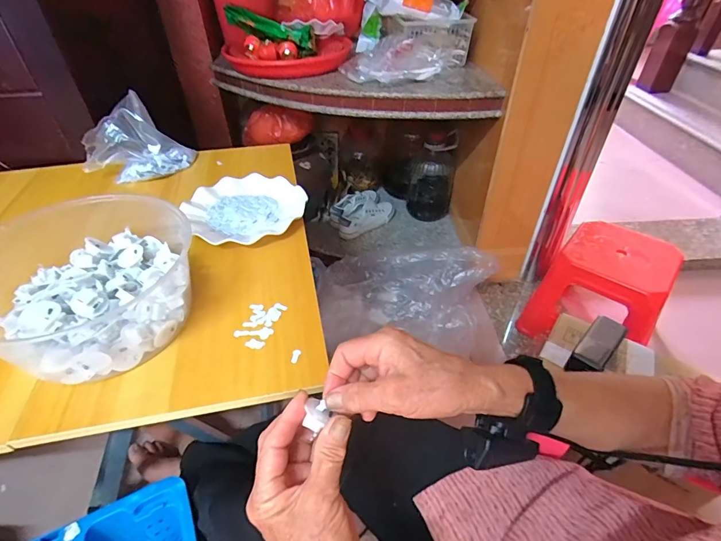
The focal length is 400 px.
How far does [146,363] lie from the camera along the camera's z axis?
418mm

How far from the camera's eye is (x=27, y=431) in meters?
0.369

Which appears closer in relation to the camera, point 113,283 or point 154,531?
point 113,283

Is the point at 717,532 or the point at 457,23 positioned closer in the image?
the point at 717,532

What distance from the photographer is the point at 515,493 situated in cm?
42.0

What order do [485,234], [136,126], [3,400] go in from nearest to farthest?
1. [3,400]
2. [136,126]
3. [485,234]

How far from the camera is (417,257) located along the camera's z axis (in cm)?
99.3

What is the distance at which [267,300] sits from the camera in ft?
1.625

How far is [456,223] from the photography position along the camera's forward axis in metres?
1.437

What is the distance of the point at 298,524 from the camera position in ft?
0.911

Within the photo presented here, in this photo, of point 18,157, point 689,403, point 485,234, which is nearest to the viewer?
point 689,403

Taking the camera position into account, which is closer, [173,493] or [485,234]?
[173,493]

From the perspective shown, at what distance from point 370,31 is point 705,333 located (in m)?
1.430

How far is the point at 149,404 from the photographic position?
386 millimetres

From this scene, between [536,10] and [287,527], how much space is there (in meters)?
0.922

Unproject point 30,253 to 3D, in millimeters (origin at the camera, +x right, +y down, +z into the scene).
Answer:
(-398, -20, 477)

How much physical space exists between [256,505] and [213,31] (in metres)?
1.388

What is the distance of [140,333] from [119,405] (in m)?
0.071

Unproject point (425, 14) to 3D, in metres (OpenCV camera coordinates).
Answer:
(0.170, -0.674, 1.042)

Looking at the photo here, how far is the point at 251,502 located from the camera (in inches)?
11.47

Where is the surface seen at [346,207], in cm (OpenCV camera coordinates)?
(-5.2, -23.1, 145.2)

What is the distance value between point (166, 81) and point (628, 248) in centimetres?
154.2

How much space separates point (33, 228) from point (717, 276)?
5.807 feet
